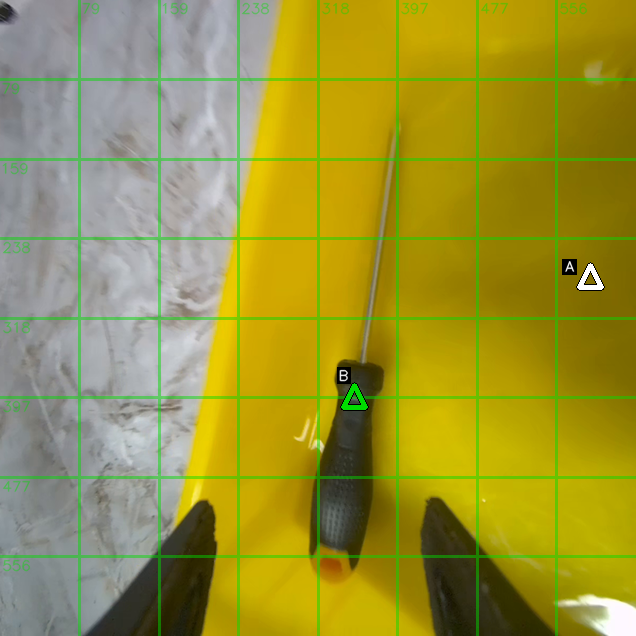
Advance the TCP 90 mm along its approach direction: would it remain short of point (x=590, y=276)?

Nope.

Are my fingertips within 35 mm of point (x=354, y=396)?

Nope.

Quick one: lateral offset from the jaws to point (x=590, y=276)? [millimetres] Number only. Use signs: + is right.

+94

